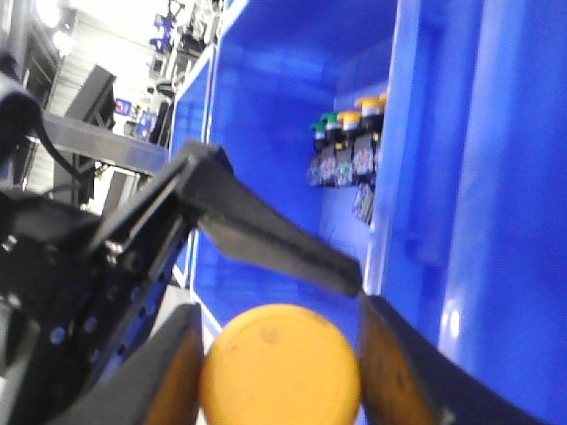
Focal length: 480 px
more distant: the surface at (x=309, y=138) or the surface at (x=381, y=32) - The surface at (x=309, y=138).
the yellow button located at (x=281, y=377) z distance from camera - 100 mm.
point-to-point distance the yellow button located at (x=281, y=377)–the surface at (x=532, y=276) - 70 mm.
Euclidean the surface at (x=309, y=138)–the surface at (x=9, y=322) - 496 mm.
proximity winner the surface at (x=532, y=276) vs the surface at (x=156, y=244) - The surface at (x=532, y=276).
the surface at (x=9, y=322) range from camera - 158 mm.
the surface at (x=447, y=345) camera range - 133 mm.
